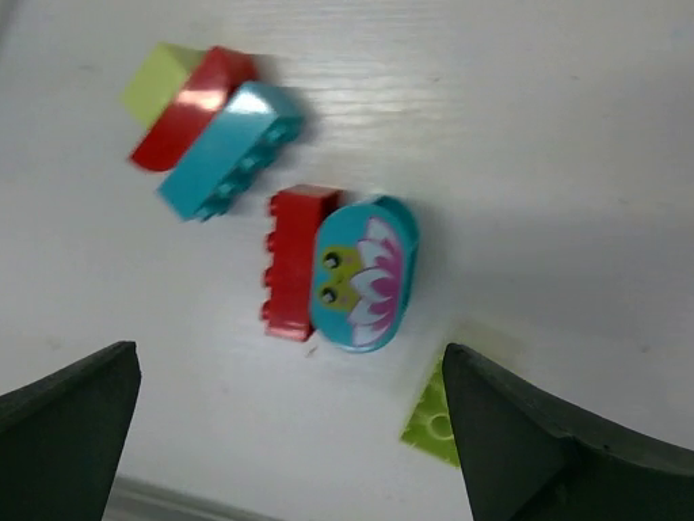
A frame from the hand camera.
Would the gripper's straight-line trajectory pass more than 10 millimetres from the blue brick at column 246, row 137? Write 1 for yes and 0 for no.

1

Relative to the yellow brick at column 164, row 72, is the gripper on the right or the left in this photo?

right

